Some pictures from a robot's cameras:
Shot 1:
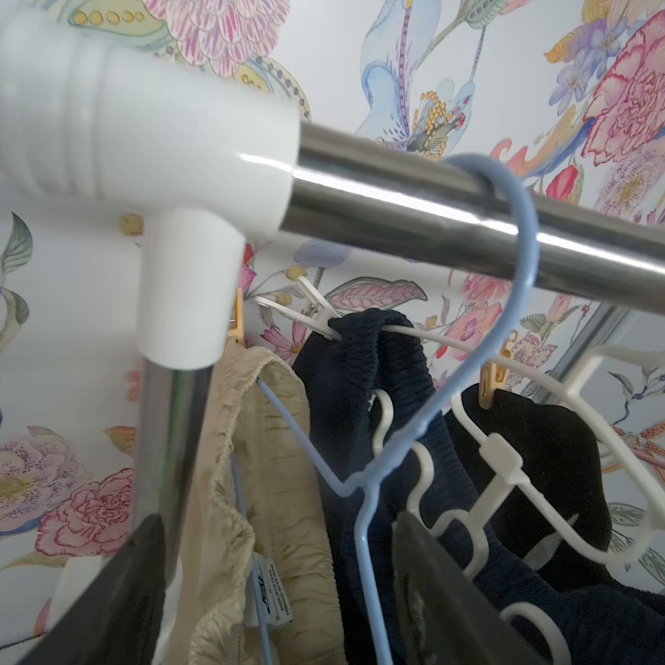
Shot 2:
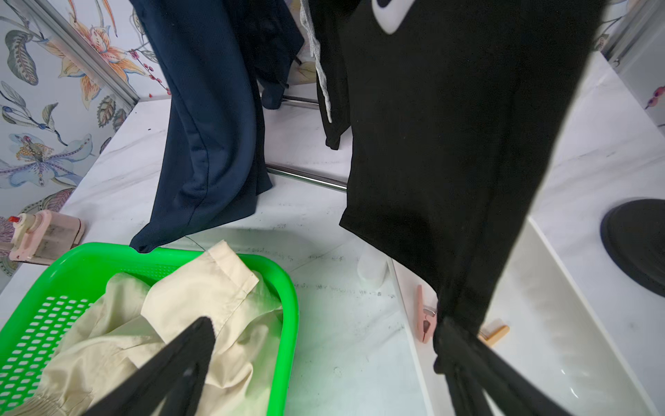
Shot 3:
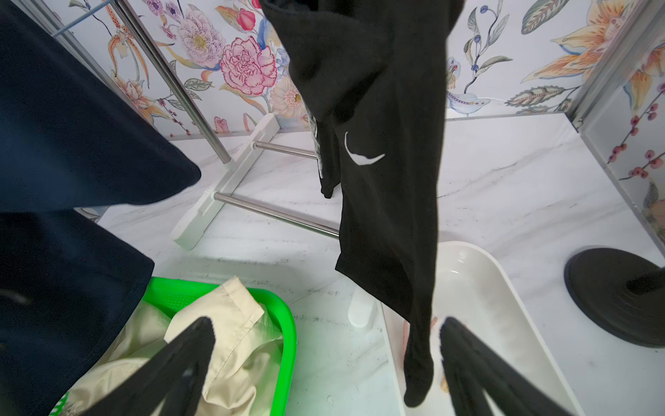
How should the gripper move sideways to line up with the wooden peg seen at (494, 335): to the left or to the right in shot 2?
right
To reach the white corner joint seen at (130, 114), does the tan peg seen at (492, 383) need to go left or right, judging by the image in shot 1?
left
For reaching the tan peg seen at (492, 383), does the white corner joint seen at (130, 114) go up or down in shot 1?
down
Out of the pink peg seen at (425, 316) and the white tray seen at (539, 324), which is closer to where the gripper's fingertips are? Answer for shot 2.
pink peg
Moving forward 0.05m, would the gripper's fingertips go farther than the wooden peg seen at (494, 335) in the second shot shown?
nope
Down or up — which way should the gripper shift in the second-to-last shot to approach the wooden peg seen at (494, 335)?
down
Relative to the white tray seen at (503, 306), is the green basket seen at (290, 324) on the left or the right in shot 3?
left
